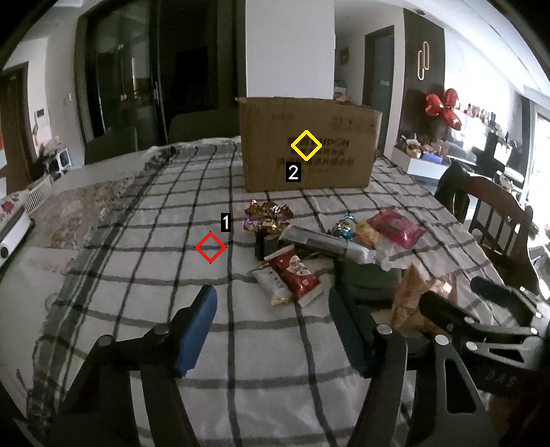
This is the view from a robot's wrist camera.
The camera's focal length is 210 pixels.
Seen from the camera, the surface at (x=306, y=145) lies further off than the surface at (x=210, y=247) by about 59 millimeters.
